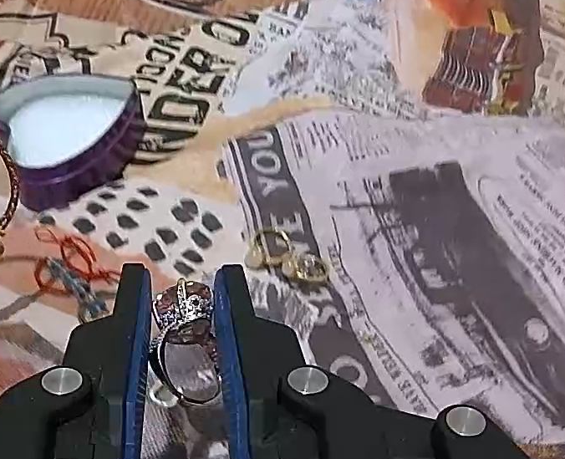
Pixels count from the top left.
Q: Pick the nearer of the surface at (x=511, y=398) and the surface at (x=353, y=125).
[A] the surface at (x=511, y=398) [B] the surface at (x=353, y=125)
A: A
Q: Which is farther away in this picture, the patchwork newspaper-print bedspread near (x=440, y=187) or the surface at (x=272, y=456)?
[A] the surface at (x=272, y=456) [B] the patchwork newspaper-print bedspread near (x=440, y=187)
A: B
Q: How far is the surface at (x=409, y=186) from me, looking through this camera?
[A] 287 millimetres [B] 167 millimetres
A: A
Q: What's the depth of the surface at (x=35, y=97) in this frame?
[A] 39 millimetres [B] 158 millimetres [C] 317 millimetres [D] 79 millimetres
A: C
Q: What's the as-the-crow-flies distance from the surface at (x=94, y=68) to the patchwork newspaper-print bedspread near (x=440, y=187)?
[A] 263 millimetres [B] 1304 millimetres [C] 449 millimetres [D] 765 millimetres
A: A
